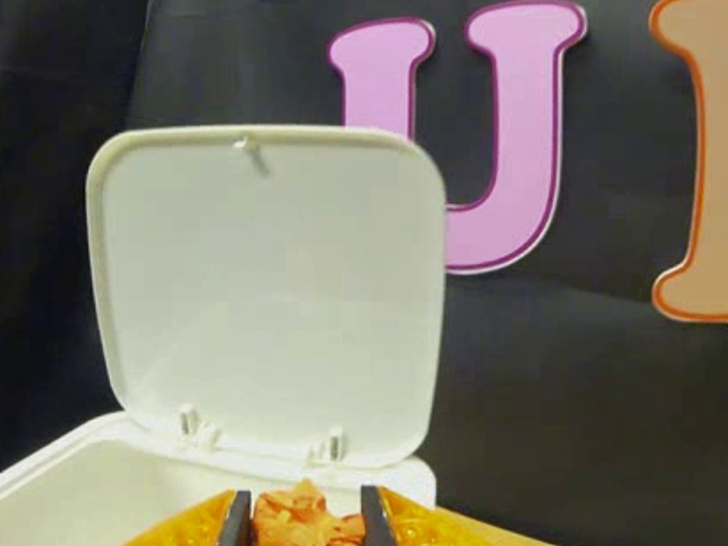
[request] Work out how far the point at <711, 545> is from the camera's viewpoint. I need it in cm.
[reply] 44.5
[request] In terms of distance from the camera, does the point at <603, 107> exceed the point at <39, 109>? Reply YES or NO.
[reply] NO
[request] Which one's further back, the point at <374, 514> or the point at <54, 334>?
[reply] point at <54, 334>
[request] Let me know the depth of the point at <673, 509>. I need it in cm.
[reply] 46.8
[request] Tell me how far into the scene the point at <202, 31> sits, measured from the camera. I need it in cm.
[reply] 74.4
